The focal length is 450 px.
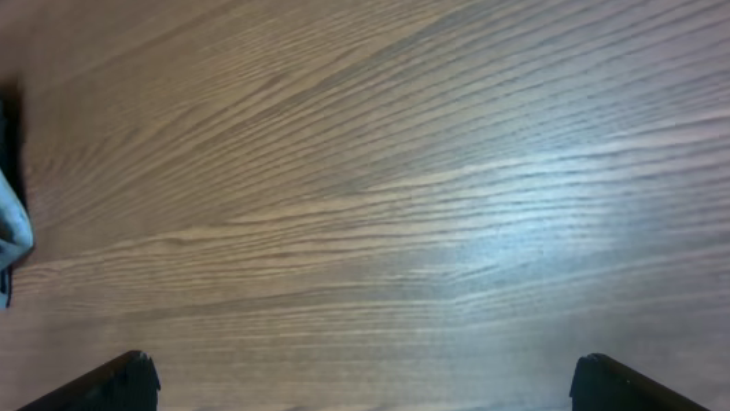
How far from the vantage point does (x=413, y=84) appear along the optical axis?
13.65 inches

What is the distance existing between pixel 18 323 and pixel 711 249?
67.8cm

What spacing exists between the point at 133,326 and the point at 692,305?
46.7cm

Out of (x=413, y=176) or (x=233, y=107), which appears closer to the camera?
(x=413, y=176)

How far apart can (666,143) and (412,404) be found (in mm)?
242

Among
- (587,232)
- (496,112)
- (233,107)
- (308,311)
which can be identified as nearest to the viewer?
(587,232)

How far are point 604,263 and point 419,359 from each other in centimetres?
14.2

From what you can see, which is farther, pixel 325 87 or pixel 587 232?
pixel 325 87

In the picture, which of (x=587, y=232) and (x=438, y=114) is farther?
(x=438, y=114)

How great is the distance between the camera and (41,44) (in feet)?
1.83

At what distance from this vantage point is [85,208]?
1.608ft

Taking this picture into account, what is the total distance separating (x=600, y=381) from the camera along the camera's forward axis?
0.276 feet

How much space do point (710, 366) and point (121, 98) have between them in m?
0.56

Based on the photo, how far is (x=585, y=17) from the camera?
30.1 cm

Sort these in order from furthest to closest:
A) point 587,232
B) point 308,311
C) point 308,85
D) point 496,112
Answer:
point 308,85
point 308,311
point 496,112
point 587,232

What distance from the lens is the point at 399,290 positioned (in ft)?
1.10

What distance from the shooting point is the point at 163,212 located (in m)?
0.44

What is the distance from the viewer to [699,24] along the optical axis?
0.27 meters

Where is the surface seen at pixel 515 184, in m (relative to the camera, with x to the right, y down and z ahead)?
(0.104, -0.014, 0.308)

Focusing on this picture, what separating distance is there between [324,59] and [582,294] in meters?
0.27

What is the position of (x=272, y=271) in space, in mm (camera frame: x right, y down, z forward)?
(-80, 57, 381)

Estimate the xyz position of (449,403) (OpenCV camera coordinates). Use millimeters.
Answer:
(59, 139, 310)

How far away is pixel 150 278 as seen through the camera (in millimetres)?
439
